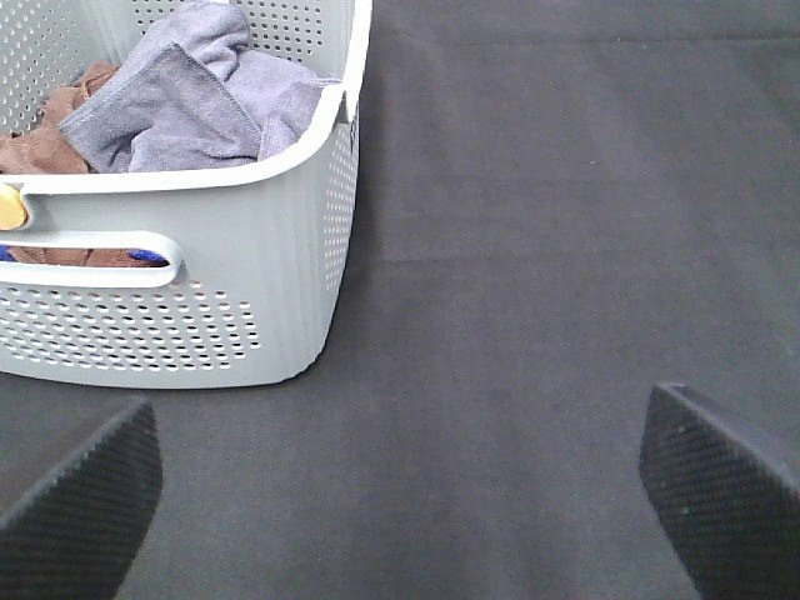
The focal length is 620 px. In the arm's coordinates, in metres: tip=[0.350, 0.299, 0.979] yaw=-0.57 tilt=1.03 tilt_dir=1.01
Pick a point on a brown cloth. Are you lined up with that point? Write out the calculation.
Brown cloth: pixel (39, 144)
Going straight down, the gripper lands: below the picture
Error right in the picture ≈ -0.256 m
Error up in the picture ≈ 0.303 m
Picture right, in the arm's axes = (cos(yaw), sin(yaw)) = (cos(-0.57), sin(-0.57)) = (0.842, -0.540)
Picture up, in the arm's axes = (-sin(yaw), cos(yaw)) = (0.540, 0.842)
Move = error right × picture right + error up × picture up = -0.256 × (0.842, -0.540) + 0.303 × (0.540, 0.842) = (-0.052, 0.393) m
Target = tip + move = (0.350, 0.299) + (-0.052, 0.393) = (0.298, 0.692) m
Length of the move = √((-0.052)² + 0.393²) = 0.396 m
Lined up (within 0.02 m)? 0.396 ≥ 0.02, so no
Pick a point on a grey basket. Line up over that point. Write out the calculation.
Grey basket: pixel (250, 286)
Going straight down, the gripper lands: below the picture
Error right in the picture ≈ -0.071 m
Error up in the picture ≈ 0.137 m
Picture right, in the arm's axes = (cos(yaw), sin(yaw)) = (cos(-0.57), sin(-0.57)) = (0.842, -0.540)
Picture up, in the arm's axes = (-sin(yaw), cos(yaw)) = (0.540, 0.842)
Move = error right × picture right + error up × picture up = -0.071 × (0.842, -0.540) + 0.137 × (0.540, 0.842) = (0.014, 0.154) m
Target = tip + move = (0.350, 0.299) + (0.014, 0.154) = (0.364, 0.453) m
Length of the move = √(0.014² + 0.154²) = 0.155 m
Lined up before moving (within 0.02 m)? 0.155 ≥ 0.02, so no
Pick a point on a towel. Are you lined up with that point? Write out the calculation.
Towel: pixel (186, 105)
Going straight down, the gripper lands: below the picture
Error right in the picture ≈ -0.144 m
Error up in the picture ≈ 0.312 m
Picture right, in the arm's axes = (cos(yaw), sin(yaw)) = (cos(-0.57), sin(-0.57)) = (0.842, -0.540)
Picture up, in the arm's axes = (-sin(yaw), cos(yaw)) = (0.540, 0.842)
Move = error right × picture right + error up × picture up = -0.144 × (0.842, -0.540) + 0.312 × (0.540, 0.842) = (0.047, 0.340) m
Target = tip + move = (0.350, 0.299) + (0.047, 0.340) = (0.397, 0.639) m
Length of the move = √(0.047² + 0.340²) = 0.343 m
Lined up (within 0.02 m)? 0.343 ≥ 0.02, so no
